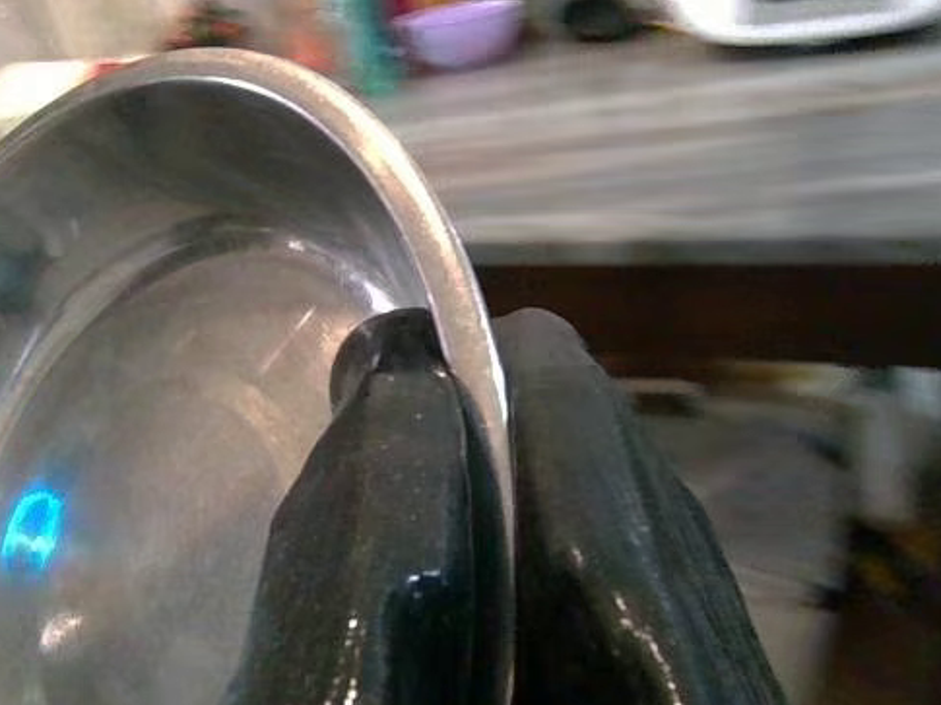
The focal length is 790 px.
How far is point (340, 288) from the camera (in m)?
0.139
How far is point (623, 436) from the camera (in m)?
0.069
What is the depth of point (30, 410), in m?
0.176
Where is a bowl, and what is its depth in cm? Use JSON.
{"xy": [466, 33], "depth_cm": 86.6}
